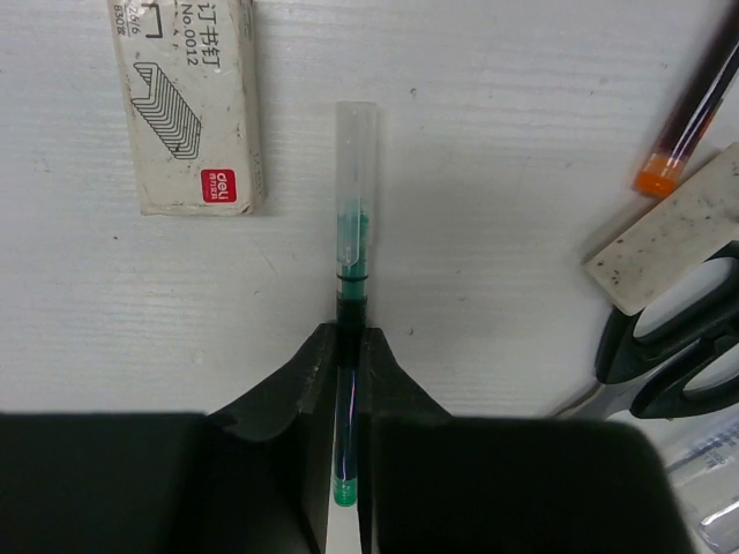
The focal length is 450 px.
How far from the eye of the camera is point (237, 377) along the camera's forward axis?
0.502 ft

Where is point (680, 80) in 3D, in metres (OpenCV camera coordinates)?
(0.089, -0.058, 0.126)

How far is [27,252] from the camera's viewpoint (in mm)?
133

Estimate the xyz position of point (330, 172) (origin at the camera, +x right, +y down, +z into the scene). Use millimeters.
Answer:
(-10, -32, 130)

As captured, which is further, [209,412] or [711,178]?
[209,412]

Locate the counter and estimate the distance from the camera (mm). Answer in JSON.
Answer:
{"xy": [485, 139], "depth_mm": 129}

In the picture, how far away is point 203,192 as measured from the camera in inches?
4.52

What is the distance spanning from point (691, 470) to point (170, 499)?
0.649ft

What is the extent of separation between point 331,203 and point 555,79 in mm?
71

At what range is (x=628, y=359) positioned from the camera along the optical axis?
15.1 centimetres

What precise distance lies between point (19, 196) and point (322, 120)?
89 millimetres

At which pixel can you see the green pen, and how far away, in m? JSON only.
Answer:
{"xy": [355, 221], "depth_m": 0.133}

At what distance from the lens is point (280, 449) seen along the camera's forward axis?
61mm

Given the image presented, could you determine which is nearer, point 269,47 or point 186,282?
point 269,47

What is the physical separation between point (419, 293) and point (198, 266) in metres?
0.070

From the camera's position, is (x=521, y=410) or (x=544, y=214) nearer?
(x=544, y=214)

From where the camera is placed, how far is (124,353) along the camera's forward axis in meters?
0.147

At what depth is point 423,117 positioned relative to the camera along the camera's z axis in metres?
0.126

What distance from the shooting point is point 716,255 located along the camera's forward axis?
0.140 m
